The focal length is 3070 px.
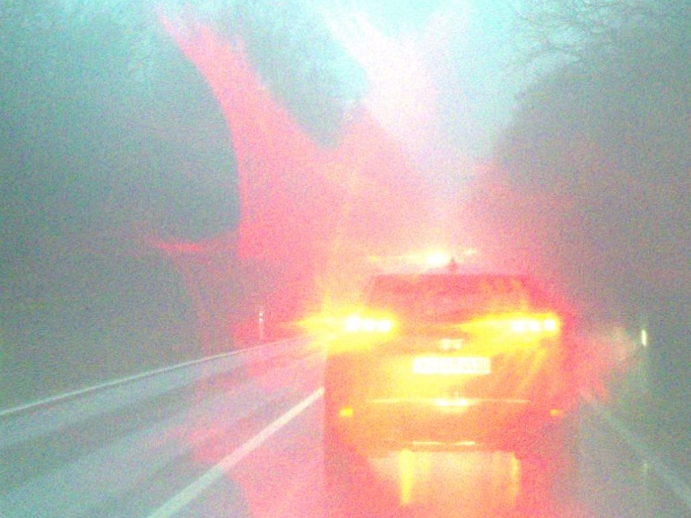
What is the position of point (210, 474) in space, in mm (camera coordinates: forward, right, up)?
(20048, -882, -1396)

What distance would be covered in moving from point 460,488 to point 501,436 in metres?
0.43

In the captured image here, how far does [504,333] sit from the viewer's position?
19.9m

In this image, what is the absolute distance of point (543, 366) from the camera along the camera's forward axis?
65.1 ft

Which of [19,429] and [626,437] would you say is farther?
[19,429]

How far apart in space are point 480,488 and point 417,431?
1.82ft

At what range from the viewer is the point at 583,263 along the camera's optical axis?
19911mm

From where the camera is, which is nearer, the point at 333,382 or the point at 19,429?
the point at 333,382

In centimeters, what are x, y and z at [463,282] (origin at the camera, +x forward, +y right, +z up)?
(2018, 77, -16)

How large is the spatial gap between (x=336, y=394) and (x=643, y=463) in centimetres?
204

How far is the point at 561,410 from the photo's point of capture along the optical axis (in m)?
19.8

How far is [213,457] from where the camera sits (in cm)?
2009

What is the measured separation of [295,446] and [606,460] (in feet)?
6.62

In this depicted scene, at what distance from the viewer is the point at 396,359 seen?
65.3 feet

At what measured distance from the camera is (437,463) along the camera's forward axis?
19.9m

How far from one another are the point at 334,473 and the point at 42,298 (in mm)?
19190

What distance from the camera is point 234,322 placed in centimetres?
1988

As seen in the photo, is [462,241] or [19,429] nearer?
[462,241]

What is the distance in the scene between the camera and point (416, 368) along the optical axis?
1987 cm

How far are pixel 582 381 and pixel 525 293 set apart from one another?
67 centimetres

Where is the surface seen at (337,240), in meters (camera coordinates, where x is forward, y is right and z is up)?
(19.87, -0.05, 0.12)
